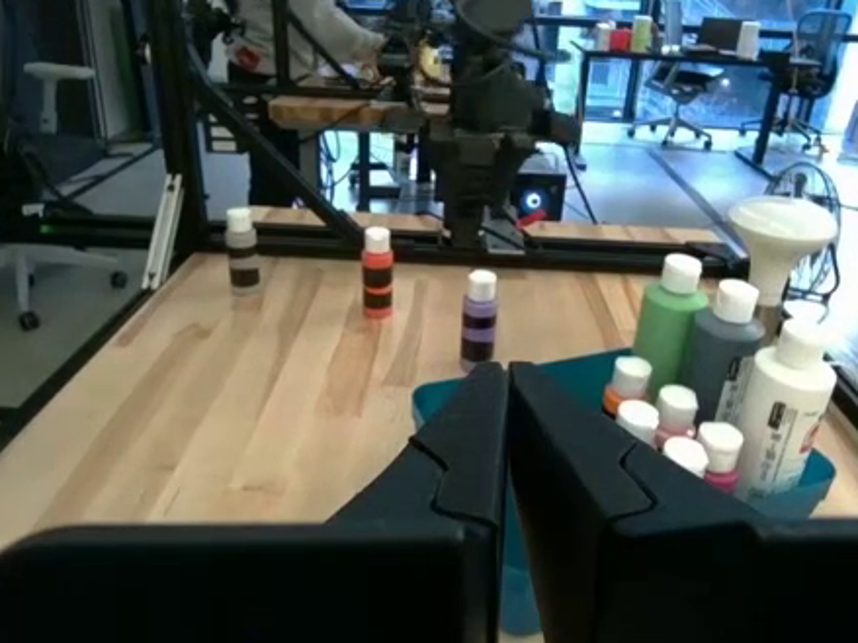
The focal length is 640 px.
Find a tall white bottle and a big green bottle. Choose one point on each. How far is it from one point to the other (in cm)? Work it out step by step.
Tall white bottle: at (788, 391), depth ≈ 39.1 cm
Big green bottle: at (677, 300), depth ≈ 48.1 cm
Difference in the image plane ≈ 6.7 cm
Depth difference = 48.1 - 39.1 = 9.0 cm
Straight-line distance = √(difference in the image plane² + depth difference²) = √(6.7² + 9.0²) = 11.2 cm
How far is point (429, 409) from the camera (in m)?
0.487
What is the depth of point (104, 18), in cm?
343.6
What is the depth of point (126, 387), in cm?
57.4
